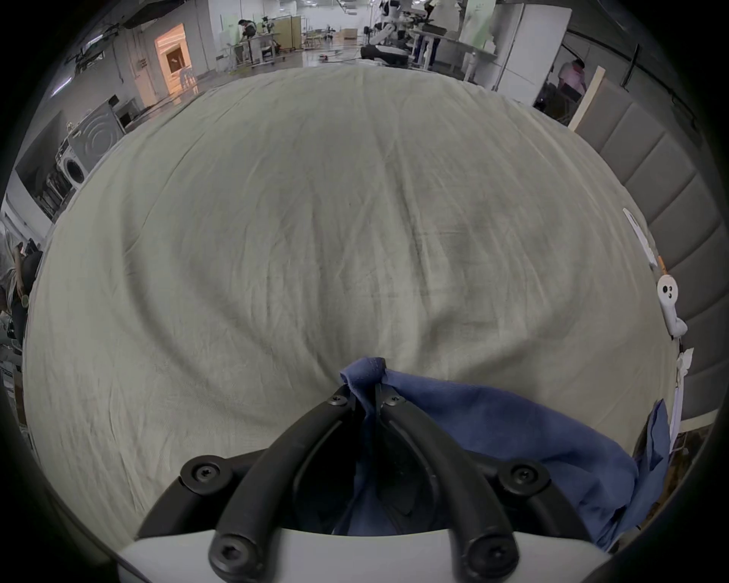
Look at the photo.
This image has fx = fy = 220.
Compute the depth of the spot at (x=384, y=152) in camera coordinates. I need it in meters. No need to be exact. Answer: Roughly 0.17m.
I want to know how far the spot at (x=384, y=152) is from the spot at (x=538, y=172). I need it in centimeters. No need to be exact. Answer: Roughly 21cm.
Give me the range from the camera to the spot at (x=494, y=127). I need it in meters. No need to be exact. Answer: Roughly 0.23m.
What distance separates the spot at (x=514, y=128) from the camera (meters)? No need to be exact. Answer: Roughly 0.25m.
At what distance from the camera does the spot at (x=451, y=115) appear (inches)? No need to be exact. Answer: Roughly 9in.
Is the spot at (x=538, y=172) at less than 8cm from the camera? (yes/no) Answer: No.
